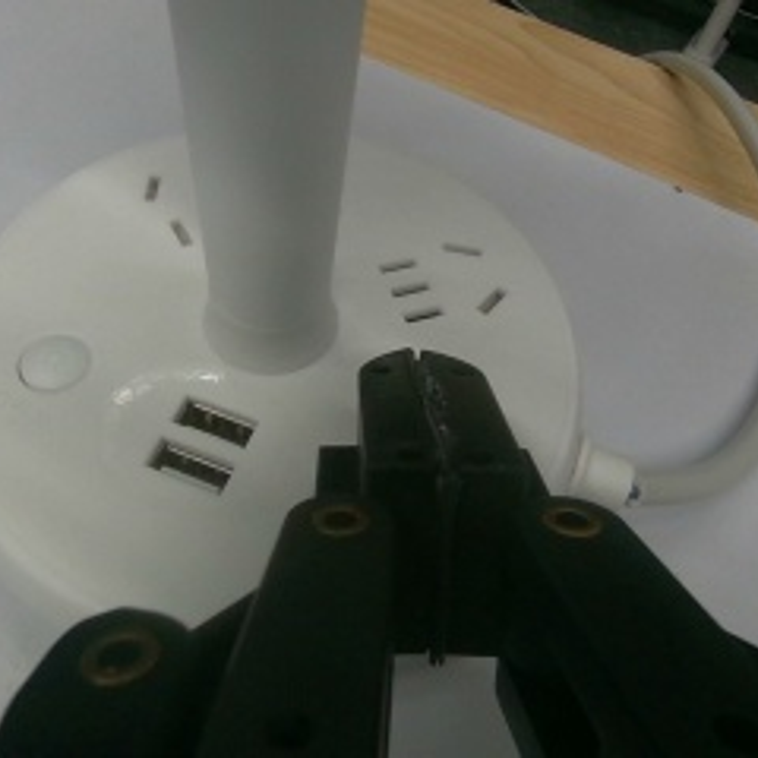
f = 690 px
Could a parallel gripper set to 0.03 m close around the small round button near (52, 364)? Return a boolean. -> true
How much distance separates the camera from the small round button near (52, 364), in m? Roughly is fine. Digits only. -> 0.12
